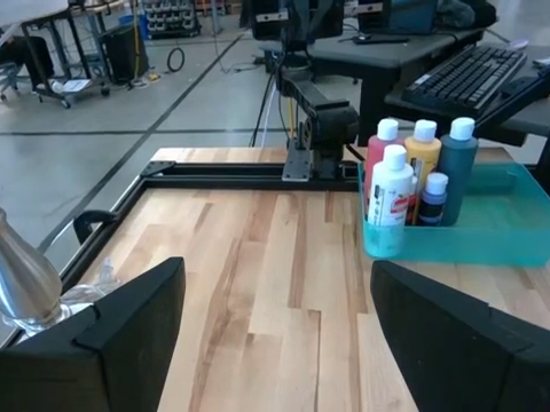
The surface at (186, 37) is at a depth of 561.2 cm.
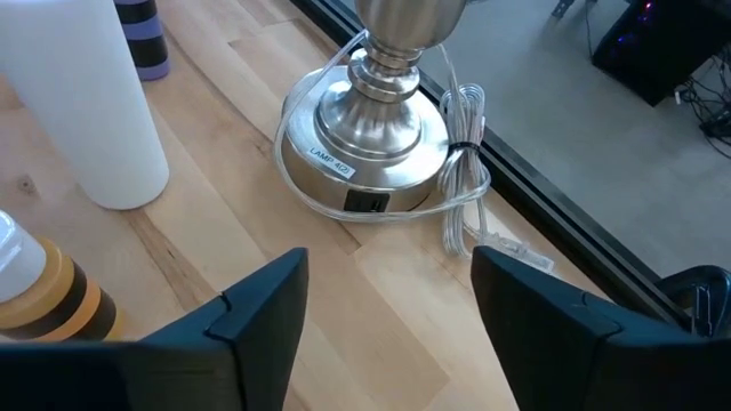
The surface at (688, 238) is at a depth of 154.9 cm.
